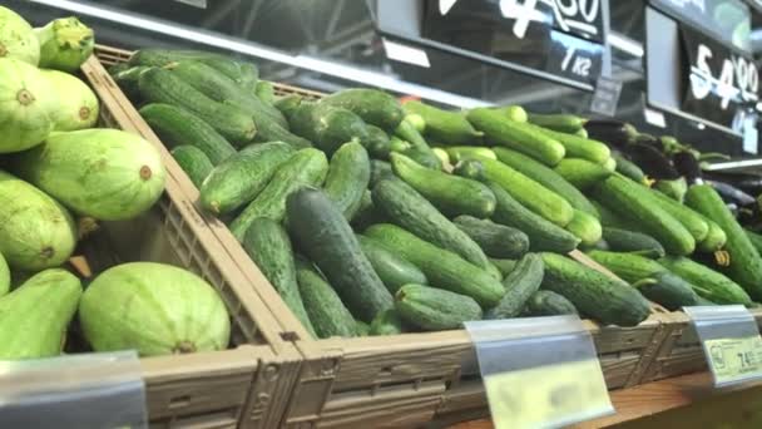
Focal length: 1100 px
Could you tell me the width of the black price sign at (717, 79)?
roughly 0.17 m
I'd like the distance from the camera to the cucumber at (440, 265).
Around 0.93 m.
